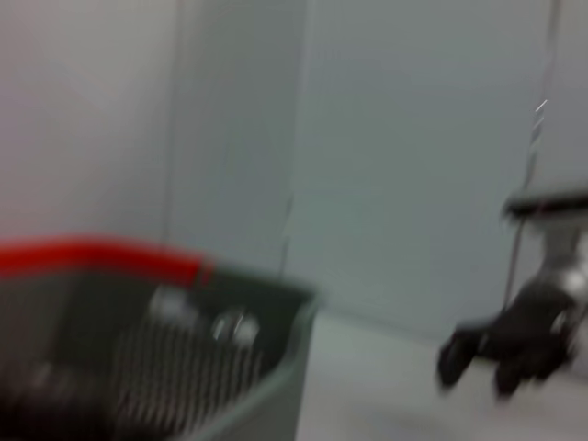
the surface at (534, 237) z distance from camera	0.836 m
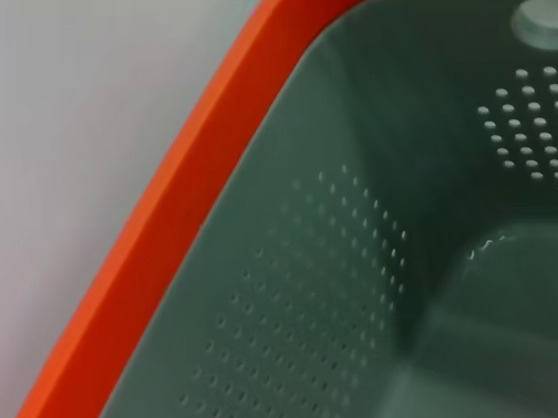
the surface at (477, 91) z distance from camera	0.270 m
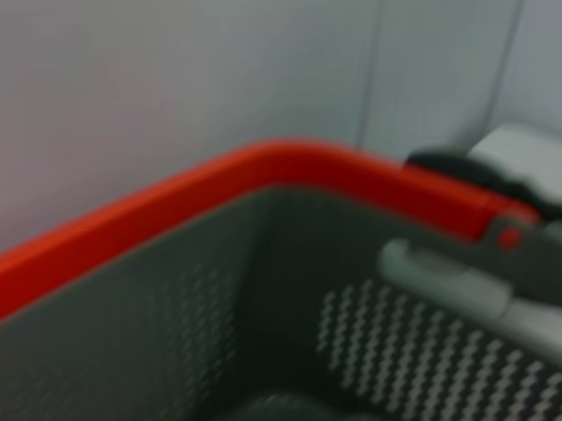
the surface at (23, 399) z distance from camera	0.262 m
